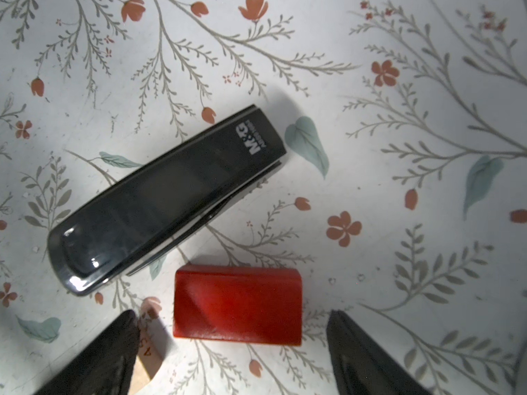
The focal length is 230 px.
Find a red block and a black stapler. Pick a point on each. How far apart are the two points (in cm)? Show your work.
Red block: pixel (237, 306), depth ≈ 10.7 cm
Black stapler: pixel (163, 204), depth ≈ 8.7 cm
Difference across the image ≈ 5.3 cm
Depth difference = 10.7 - 8.7 = 2.0 cm
Straight-line distance = sqrt(difference across the image^2 + depth difference^2) = sqrt(5.3^2 + 2.0^2) = 5.7 cm
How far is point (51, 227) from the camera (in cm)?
13.8
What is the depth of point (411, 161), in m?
0.12
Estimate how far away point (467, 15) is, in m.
0.12
